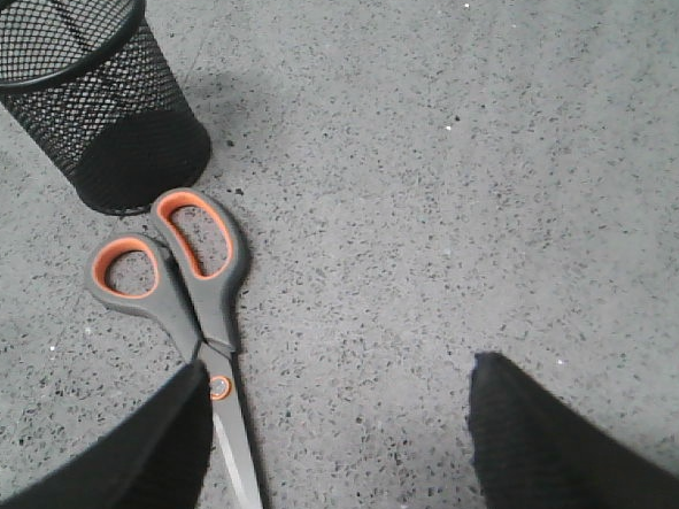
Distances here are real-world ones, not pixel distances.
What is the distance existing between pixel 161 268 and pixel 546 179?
20.1 cm

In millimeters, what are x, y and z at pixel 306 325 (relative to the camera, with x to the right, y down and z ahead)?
(-16, 34, 266)

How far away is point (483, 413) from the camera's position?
0.106m

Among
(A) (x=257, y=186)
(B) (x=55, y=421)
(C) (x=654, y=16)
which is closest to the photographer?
(B) (x=55, y=421)

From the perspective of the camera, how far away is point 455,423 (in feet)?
0.755

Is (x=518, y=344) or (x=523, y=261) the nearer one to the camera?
(x=518, y=344)

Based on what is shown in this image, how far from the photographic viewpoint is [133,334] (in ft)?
0.918

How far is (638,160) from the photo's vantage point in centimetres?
28.5

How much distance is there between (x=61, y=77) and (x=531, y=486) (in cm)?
23.6

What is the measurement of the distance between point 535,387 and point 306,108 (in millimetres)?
282

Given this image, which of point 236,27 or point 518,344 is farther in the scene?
point 236,27

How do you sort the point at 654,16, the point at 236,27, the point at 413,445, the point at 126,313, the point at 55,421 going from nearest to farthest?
1. the point at 413,445
2. the point at 55,421
3. the point at 126,313
4. the point at 654,16
5. the point at 236,27

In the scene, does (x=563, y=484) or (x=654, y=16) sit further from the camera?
(x=654, y=16)

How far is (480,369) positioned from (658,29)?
0.320 metres

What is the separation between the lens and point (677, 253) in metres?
0.254

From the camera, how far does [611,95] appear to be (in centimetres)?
31.2

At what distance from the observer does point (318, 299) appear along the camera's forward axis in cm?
27.3

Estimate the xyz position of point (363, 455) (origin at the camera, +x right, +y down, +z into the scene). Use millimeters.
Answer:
(10, 81, 229)

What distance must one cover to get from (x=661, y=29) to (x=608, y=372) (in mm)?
225

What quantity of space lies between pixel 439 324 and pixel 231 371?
9.6 centimetres

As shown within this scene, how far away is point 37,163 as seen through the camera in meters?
0.361

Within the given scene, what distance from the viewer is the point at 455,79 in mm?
341

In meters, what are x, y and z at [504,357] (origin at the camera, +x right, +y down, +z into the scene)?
(0.032, 0.020, 0.109)
